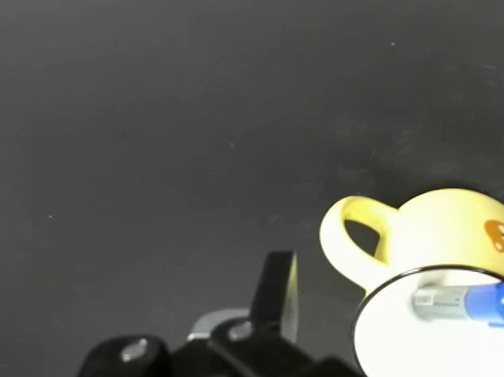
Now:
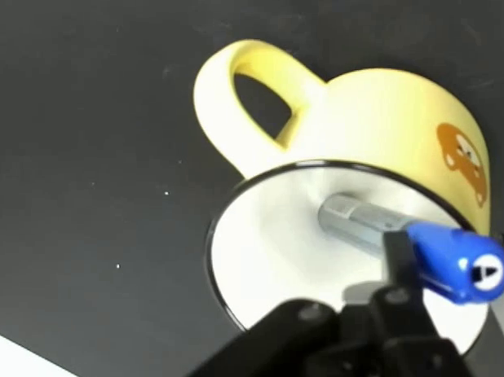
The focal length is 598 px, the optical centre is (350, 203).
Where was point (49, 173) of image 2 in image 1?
[194, 296]
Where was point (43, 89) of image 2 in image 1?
[190, 238]
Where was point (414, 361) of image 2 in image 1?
on the gripper
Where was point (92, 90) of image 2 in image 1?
[225, 234]
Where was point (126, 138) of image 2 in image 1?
[250, 263]
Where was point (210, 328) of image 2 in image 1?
out of view
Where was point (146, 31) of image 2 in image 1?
[261, 191]
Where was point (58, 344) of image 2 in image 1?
out of view
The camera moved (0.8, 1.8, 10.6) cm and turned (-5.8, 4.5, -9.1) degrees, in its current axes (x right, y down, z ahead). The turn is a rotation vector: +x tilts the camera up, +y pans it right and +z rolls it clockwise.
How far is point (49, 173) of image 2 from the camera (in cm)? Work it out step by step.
Same point in image 1: (194, 296)
Lens distortion: small
With the camera's turn undone = (194, 296) rotated by (5.8, -4.5, 9.1) degrees = (136, 207)
Disparity in x = 136 − 49 = 87 px
Pixels from centre = 136 − 350 = -214 px
Depth = (focal length × move right − pixels from centre × move ahead) / disparity = (598 × 0.8 − (-214) × 10.6) / 87 = (478.4 − (-2268.4)) / 87 = 2746.8 / 87 = 31.6 cm
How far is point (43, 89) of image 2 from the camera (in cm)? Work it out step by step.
Same point in image 1: (190, 238)
Lens distortion: small
With the camera's turn undone = (190, 238) rotated by (5.8, -4.5, 9.1) degrees = (140, 148)
Disparity in x = 140 − 43 = 97 px
Pixels from centre = 140 − 350 = -210 px
Depth = (focal length × move right − pixels from centre × move ahead) / disparity = (598 × 0.8 − (-210) × 10.6) / 97 = (478.4 − (-2226)) / 97 = 2704.4 / 97 = 27.9 cm
